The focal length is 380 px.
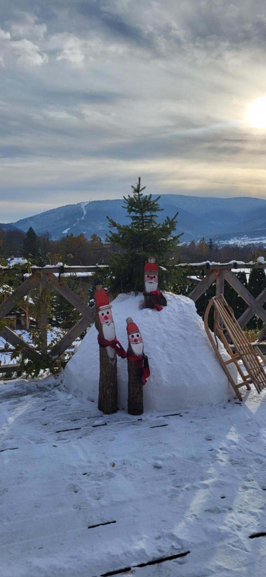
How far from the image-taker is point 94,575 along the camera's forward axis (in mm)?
2189

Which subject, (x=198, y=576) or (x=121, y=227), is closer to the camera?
(x=198, y=576)

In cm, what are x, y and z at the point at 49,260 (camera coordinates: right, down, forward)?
(-128, -42, 587)

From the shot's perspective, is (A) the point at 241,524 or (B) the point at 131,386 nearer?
(A) the point at 241,524

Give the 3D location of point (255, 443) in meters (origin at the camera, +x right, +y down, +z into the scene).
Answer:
(1.15, 1.45, 3.59)

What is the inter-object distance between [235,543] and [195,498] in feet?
1.49

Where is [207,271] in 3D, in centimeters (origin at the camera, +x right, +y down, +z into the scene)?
(122, -28, 626)

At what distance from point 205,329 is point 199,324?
10 cm

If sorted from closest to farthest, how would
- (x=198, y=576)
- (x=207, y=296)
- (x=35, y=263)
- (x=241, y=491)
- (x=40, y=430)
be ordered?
1. (x=198, y=576)
2. (x=241, y=491)
3. (x=40, y=430)
4. (x=35, y=263)
5. (x=207, y=296)

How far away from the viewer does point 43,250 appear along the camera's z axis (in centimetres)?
6294

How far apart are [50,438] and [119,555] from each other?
157 centimetres

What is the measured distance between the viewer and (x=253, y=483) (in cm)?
297

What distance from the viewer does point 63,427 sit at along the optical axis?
392 cm

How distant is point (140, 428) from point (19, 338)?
258 cm

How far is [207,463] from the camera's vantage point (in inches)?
128

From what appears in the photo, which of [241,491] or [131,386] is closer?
[241,491]

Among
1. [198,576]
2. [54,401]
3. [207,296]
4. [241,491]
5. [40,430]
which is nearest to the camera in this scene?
[198,576]

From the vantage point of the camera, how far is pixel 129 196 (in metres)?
5.11

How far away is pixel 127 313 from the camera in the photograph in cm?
493

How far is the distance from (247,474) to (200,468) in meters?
0.37

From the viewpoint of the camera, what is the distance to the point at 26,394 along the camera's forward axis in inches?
192

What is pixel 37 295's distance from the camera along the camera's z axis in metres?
5.69

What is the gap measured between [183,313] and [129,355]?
46.5 inches
